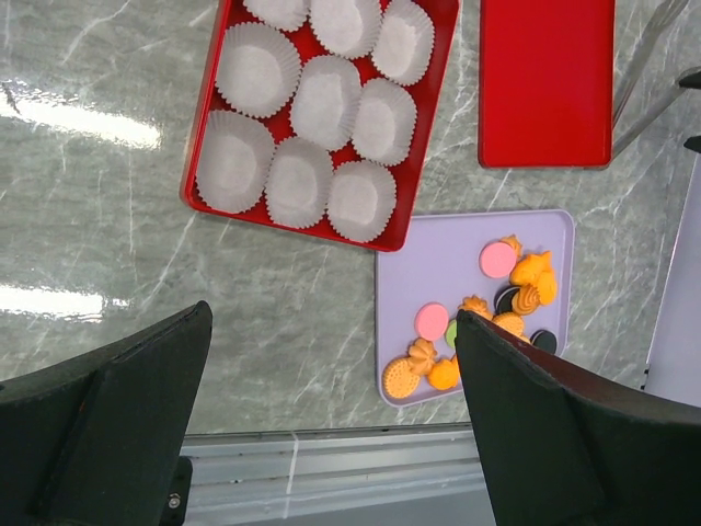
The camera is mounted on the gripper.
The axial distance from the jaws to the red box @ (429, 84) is 31.9 centimeters.
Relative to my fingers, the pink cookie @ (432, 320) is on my right.
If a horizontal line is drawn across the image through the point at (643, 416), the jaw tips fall above it.
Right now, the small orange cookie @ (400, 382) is 36.4 centimeters from the gripper tips.
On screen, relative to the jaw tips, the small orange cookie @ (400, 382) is lower.
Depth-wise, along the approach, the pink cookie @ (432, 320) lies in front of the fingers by 19.0 centimeters.
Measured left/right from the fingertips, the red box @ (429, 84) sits 8.0 centimeters to the right.
